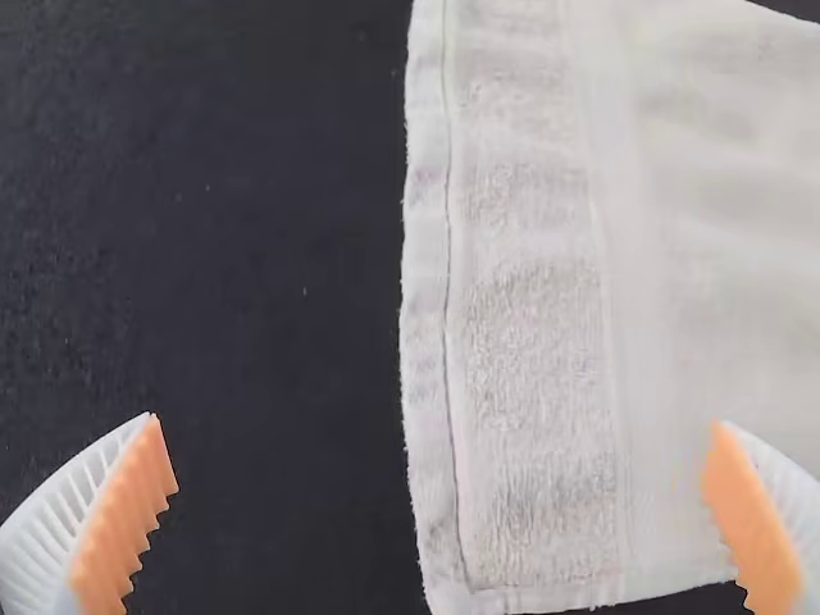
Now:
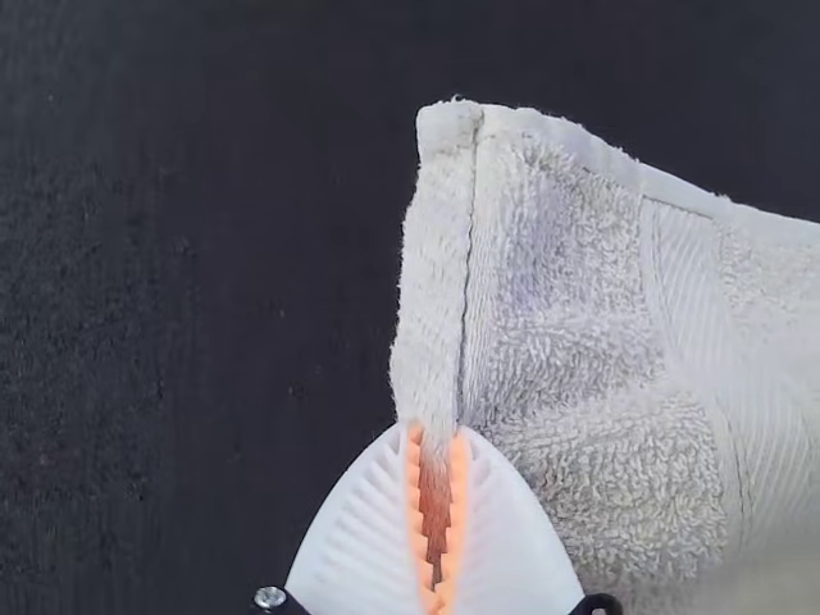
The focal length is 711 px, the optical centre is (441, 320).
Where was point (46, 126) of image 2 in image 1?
out of view
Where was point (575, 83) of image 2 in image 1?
out of view
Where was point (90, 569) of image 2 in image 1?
[135, 142]
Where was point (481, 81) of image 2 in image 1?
out of view
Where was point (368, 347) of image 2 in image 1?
[395, 32]
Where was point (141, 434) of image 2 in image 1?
[214, 57]
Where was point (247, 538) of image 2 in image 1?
[276, 128]
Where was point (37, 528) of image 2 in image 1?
[100, 114]
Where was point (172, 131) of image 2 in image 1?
out of view
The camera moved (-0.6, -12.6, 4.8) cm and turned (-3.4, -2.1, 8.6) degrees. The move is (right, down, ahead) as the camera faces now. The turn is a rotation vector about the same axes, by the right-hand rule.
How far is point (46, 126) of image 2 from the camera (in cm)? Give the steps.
In image 1: out of view, so can't triangulate
Estimated depth ≈ 19.5 cm
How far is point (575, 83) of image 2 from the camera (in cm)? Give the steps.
In image 1: out of view, so can't triangulate
Estimated depth ≈ 22.6 cm
